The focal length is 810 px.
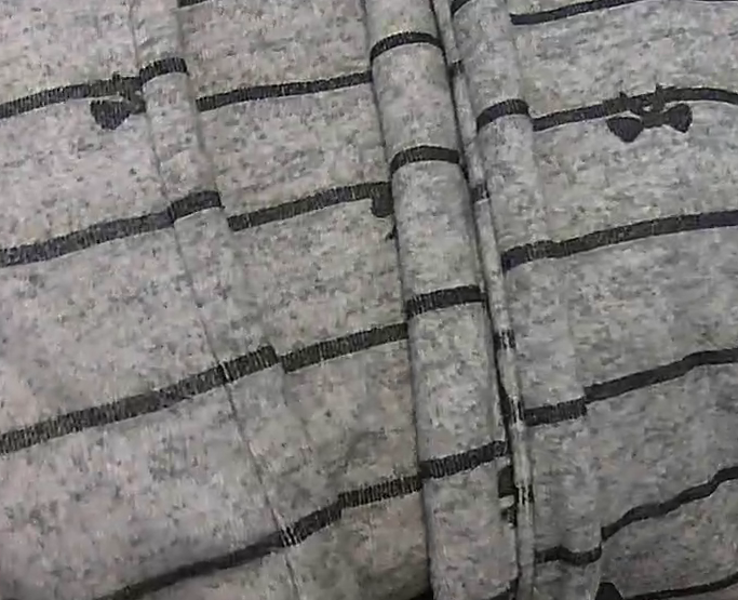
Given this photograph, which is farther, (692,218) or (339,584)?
(692,218)

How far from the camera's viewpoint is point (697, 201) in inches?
6.27

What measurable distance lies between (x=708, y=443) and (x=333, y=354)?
7.6 centimetres

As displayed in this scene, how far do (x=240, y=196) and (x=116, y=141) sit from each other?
0.025m

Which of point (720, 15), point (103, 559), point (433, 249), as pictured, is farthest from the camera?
point (720, 15)

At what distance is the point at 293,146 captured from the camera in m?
0.146

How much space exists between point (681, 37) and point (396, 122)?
73 mm

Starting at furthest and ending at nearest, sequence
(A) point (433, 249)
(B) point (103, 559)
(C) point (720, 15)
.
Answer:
(C) point (720, 15) → (A) point (433, 249) → (B) point (103, 559)

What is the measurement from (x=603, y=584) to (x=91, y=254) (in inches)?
4.03

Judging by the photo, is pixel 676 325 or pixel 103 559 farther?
pixel 676 325

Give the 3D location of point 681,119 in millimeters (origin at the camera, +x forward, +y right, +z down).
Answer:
(162, 65, -40)

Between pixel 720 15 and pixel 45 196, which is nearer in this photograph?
pixel 45 196

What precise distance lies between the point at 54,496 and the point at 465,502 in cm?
6.5

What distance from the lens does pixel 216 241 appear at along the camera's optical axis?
0.413ft

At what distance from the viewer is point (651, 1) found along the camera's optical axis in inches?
6.76

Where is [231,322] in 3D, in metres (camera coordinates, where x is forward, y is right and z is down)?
(0.123, -0.021, 0.003)

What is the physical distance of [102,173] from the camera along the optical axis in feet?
0.406

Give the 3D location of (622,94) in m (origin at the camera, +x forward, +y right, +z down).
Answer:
(0.163, 0.052, -0.045)

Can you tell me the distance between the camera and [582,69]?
16.4 cm

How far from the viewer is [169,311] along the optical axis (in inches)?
4.75

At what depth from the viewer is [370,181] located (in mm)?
147

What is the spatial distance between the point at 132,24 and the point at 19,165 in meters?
0.033

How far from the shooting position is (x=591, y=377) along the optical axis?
0.467 feet
